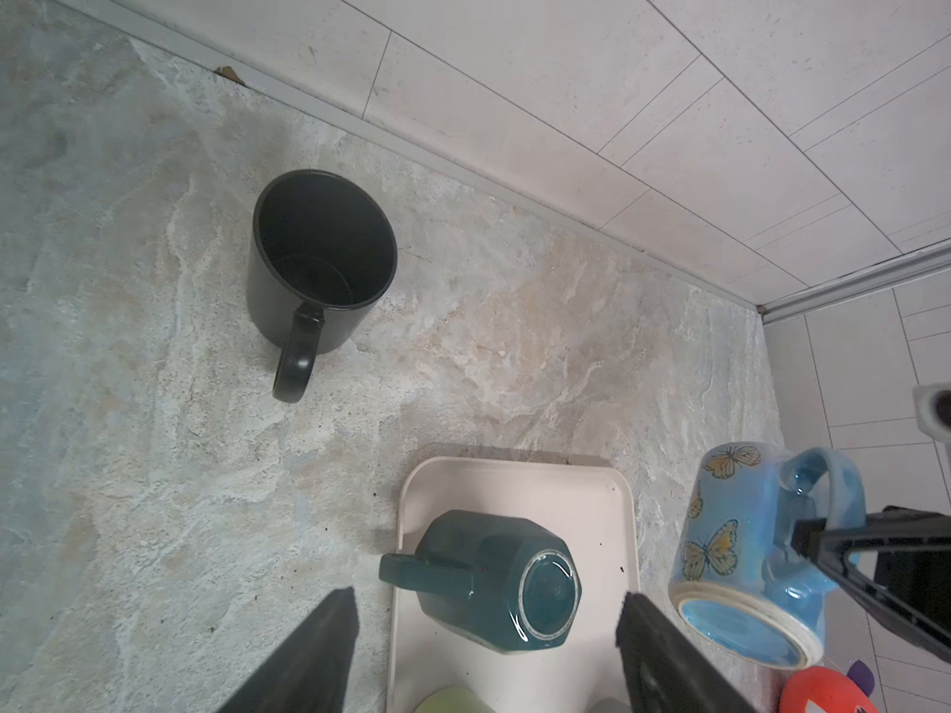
Operator: On which side of the tray at 576,498 do the gripper's jaws appear in the photo, left or right?
Robot: Left.
Operator: Horizontally in the frame, is the hand to the right or left of the black mug at 299,295?
Robot: Right.
Operator: Seen from the camera, does the tray at 576,498 appear closer or farther than the black mug at 299,295?
Robot: Farther.
Operator: The tray at 576,498 stays where it is. Does the black mug at 299,295 need to move up or down in the image to get there?
Robot: Down.
